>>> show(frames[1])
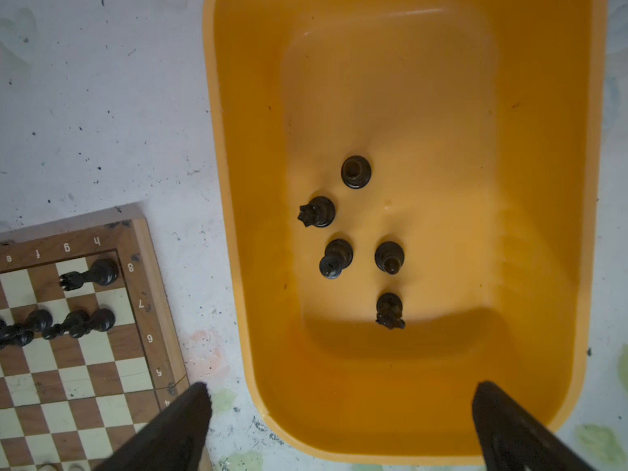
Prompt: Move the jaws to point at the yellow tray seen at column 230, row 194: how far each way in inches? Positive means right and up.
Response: [-2.0, 1.9]

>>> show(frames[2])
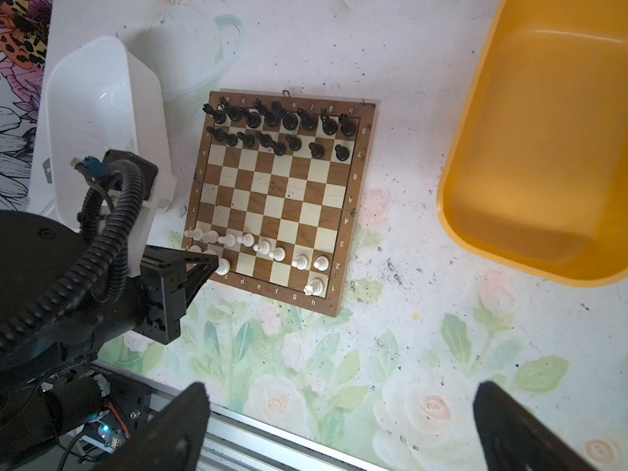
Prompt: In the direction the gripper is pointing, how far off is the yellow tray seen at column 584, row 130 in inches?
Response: 8.8

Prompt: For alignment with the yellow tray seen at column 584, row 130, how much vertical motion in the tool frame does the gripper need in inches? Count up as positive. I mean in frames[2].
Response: 2.2

